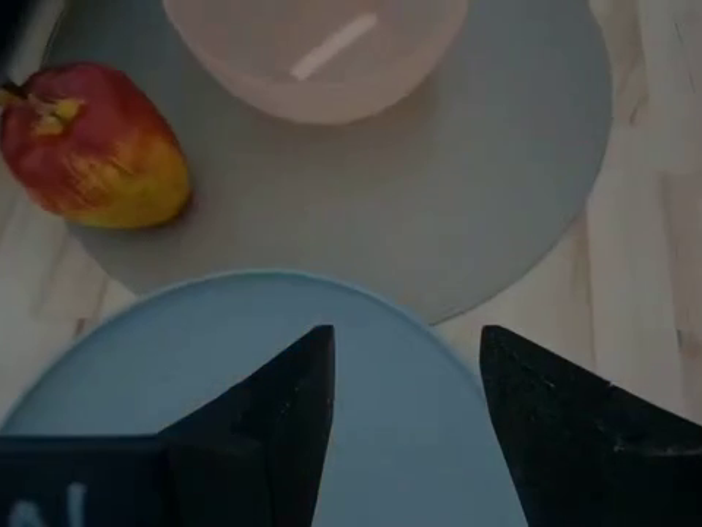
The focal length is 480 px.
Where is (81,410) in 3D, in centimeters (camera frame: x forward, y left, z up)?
(23.4, 13.1, -7.2)

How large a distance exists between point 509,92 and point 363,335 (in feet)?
0.632

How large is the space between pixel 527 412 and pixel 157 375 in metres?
0.208

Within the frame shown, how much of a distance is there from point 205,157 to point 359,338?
15.1 cm

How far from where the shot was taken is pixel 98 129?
0.695ft

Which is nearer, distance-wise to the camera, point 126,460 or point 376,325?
point 126,460

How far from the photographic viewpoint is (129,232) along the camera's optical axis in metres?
0.283

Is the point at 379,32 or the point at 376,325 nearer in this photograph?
the point at 376,325

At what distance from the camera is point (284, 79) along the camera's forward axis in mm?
308

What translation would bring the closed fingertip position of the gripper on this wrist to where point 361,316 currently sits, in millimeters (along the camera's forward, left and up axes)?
(143, 9, -8)

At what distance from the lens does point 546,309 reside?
25.9 centimetres

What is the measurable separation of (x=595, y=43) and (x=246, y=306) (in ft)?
0.986

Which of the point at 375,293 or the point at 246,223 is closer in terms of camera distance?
the point at 375,293

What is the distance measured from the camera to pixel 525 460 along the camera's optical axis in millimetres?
81

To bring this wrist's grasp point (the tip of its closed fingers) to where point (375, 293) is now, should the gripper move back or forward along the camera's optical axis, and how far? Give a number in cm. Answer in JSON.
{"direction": "forward", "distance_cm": 14.1}

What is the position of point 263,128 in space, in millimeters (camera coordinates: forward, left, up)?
(307, 56, 87)

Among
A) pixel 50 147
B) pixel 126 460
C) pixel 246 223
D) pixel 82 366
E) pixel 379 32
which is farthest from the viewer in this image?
pixel 379 32

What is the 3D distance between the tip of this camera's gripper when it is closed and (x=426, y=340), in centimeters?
14.0

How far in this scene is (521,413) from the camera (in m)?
0.082

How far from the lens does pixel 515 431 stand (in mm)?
85

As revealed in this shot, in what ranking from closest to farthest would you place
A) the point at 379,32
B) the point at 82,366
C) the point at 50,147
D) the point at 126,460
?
1. the point at 126,460
2. the point at 50,147
3. the point at 82,366
4. the point at 379,32

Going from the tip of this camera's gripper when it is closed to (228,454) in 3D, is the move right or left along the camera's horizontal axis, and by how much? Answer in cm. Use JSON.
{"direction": "left", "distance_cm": 2.8}

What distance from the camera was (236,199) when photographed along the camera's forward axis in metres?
0.289

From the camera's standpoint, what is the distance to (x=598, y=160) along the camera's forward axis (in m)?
0.293

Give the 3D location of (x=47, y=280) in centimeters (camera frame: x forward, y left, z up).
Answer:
(27.3, 17.1, -1.0)

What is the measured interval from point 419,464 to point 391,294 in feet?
0.291

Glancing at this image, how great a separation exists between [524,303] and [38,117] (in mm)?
253
